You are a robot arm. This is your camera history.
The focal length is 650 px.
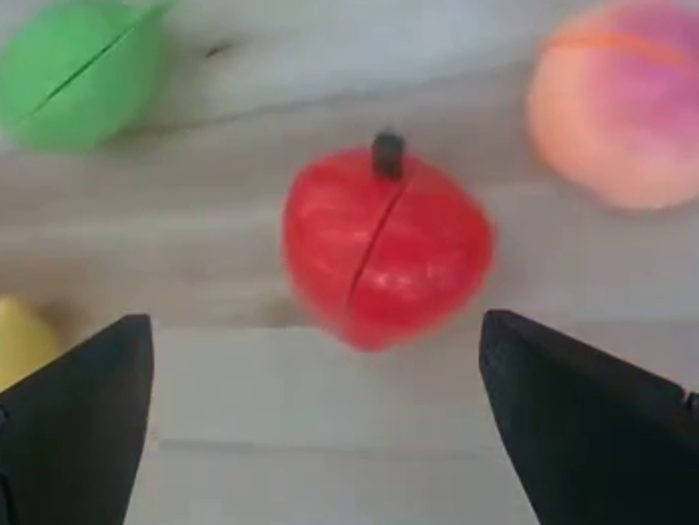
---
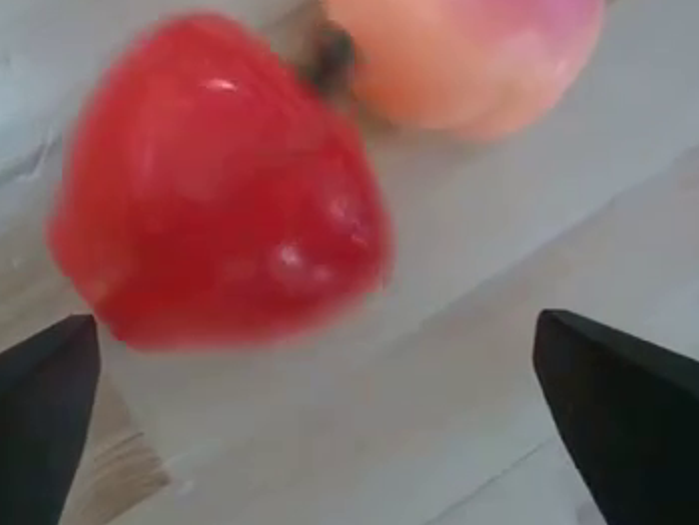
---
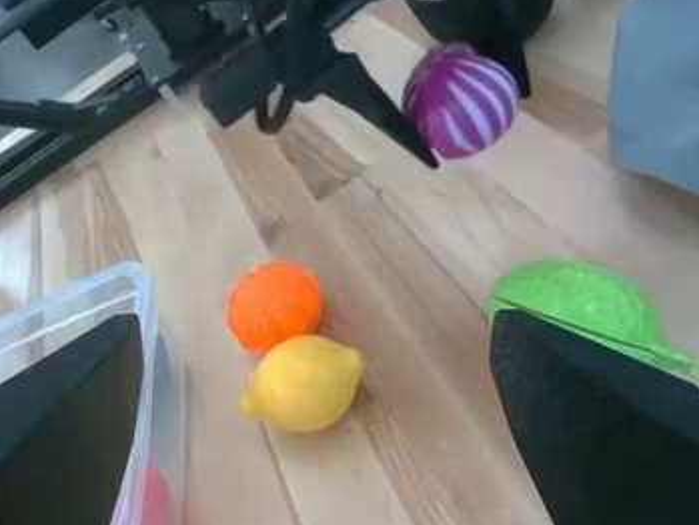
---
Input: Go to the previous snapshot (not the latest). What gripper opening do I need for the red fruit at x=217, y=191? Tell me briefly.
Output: 6 centimeters wide.
